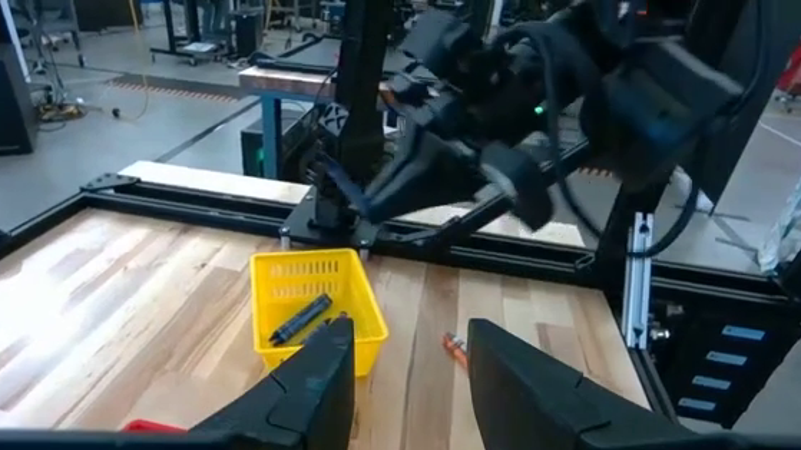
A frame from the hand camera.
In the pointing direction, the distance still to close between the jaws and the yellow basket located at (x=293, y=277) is 0.381 m.
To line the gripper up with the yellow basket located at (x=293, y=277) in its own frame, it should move 0.101 m to the left and 0.136 m down.
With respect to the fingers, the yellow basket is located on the left.
